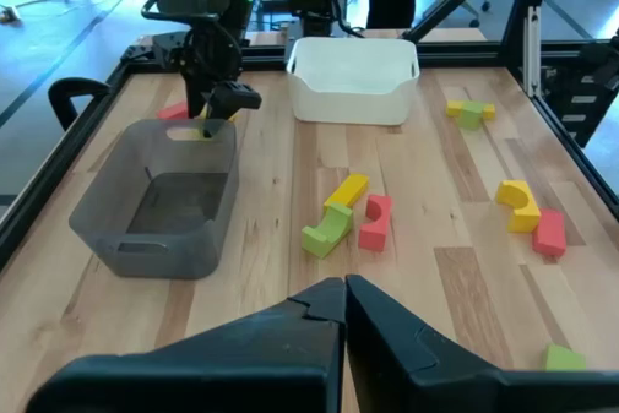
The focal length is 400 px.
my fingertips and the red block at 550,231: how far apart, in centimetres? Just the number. 42.7
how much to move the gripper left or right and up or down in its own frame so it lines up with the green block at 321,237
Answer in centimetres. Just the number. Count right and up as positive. (0.6, -10.6)
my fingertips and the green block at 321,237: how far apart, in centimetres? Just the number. 32.2
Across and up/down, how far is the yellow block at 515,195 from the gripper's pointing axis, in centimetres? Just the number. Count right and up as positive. (24.4, -7.6)
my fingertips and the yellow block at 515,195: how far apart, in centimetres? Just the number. 44.8
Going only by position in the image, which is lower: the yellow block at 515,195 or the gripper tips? the gripper tips
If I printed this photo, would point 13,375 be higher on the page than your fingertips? no
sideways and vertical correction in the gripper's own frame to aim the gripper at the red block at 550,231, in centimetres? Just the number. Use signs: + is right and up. (26.5, -10.4)
